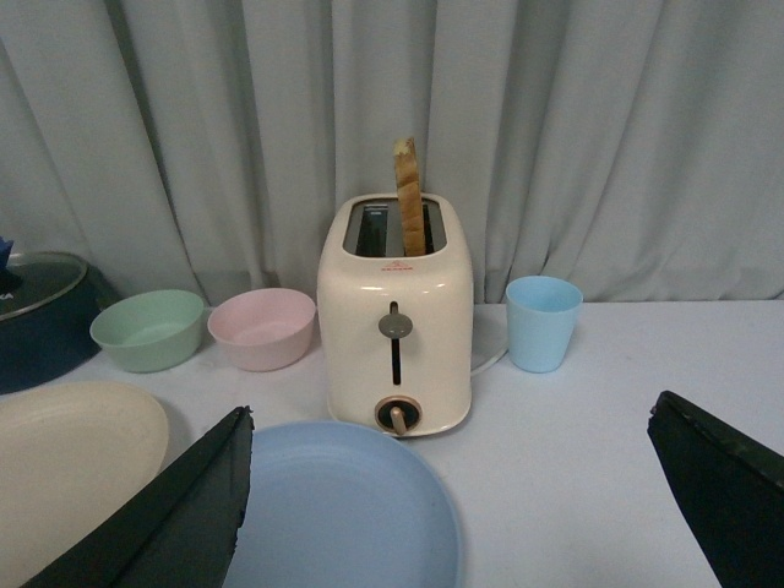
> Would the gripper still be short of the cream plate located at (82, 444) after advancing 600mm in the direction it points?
no
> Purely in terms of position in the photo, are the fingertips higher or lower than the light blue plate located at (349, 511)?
higher
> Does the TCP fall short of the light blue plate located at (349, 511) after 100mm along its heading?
yes
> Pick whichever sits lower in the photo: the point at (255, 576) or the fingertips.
the point at (255, 576)
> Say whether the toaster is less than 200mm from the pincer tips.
no
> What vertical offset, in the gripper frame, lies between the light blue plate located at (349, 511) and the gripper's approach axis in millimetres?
255 down
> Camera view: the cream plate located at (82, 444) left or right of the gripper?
left
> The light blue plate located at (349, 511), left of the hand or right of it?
left
